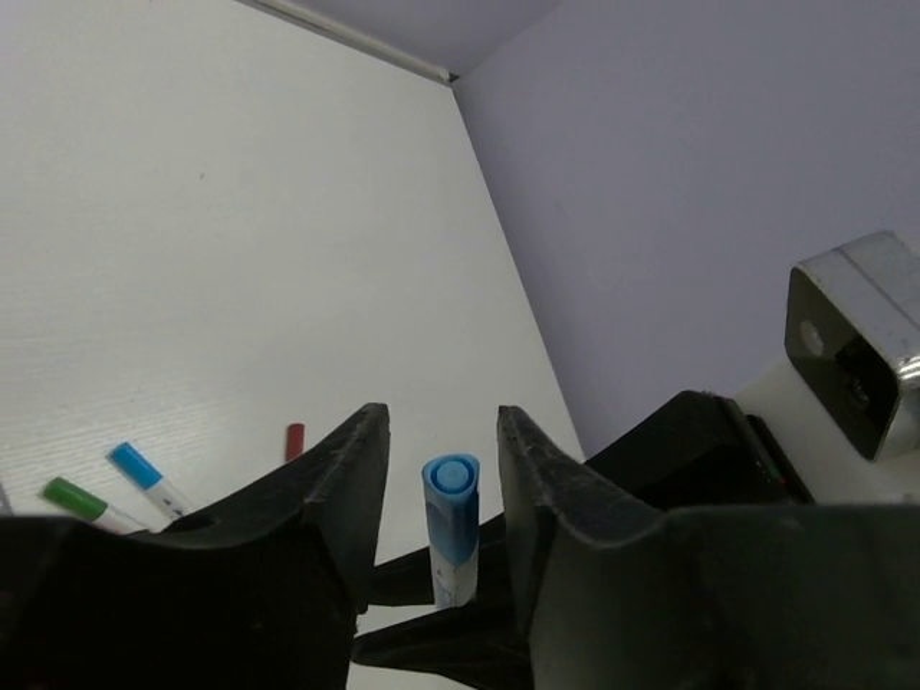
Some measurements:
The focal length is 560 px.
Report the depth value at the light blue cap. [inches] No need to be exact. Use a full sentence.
The camera sees the light blue cap at a depth of 5 inches.
